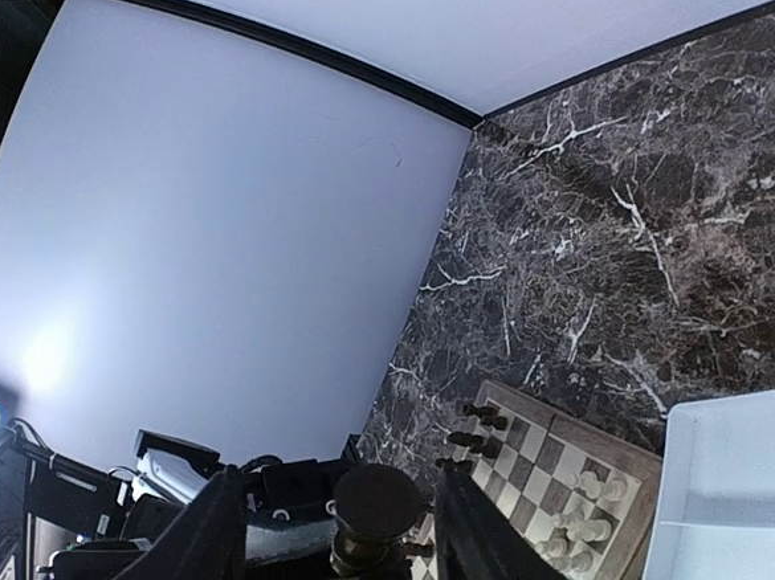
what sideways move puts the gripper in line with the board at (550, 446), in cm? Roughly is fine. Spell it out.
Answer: right: nineteen centimetres
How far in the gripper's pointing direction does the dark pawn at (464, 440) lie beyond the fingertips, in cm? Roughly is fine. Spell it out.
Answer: twenty-seven centimetres
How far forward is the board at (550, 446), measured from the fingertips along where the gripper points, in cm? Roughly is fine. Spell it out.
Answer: nineteen centimetres
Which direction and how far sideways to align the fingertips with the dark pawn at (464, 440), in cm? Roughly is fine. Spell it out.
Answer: right: thirteen centimetres
